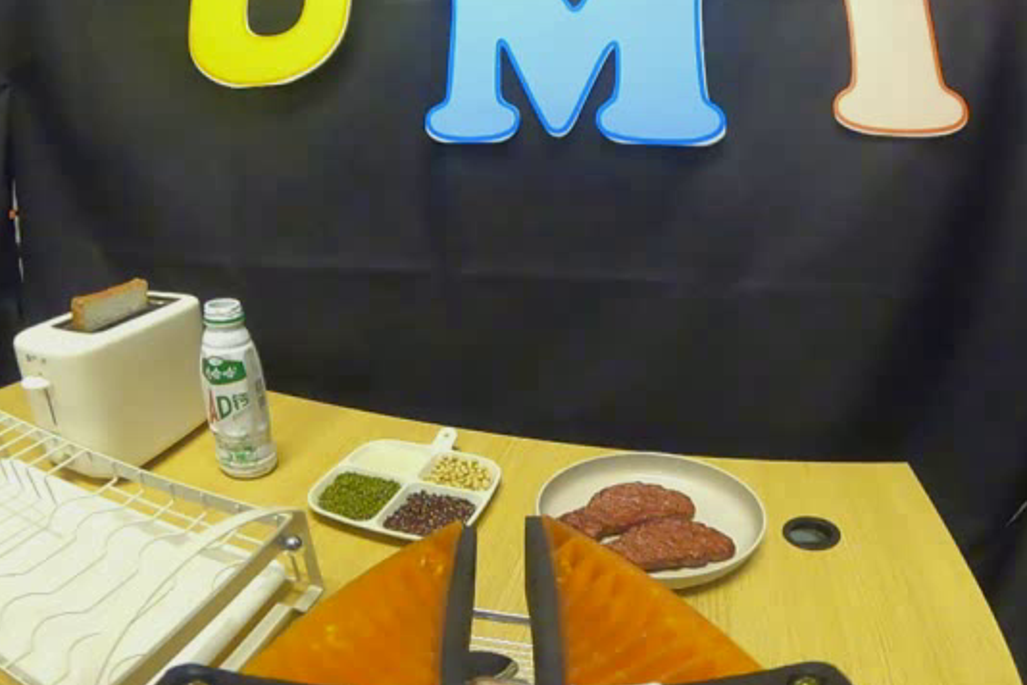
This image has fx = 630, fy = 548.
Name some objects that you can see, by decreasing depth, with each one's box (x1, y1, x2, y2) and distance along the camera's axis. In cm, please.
- bread slice: [71, 277, 148, 331], 54.3 cm
- white green bottle: [200, 298, 277, 477], 52.4 cm
- white toaster: [13, 291, 204, 466], 50.9 cm
- white divided plate: [537, 452, 767, 589], 49.8 cm
- raw meat patty: [558, 481, 696, 541], 49.1 cm
- raw meat patty: [608, 518, 737, 571], 43.6 cm

